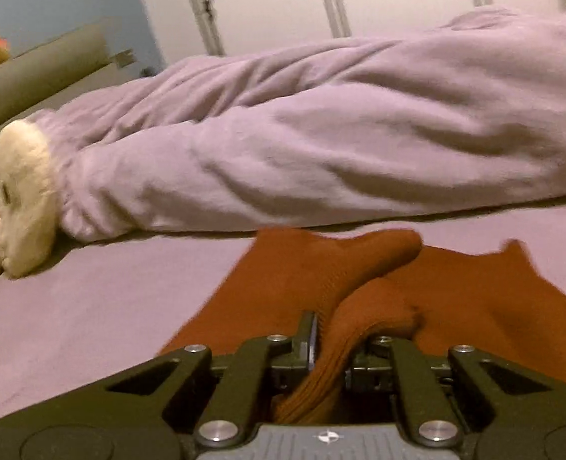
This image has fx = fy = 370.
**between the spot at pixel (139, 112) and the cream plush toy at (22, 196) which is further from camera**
The spot at pixel (139, 112).

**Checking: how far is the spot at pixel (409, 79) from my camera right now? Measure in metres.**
Approximately 0.350 m.

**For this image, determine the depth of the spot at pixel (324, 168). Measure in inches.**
Approximately 14.3 in.

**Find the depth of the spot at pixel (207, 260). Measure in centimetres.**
Approximately 41.5 cm.

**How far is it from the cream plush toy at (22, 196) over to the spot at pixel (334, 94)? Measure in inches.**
Approximately 19.9 in.

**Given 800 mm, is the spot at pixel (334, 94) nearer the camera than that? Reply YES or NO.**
YES.

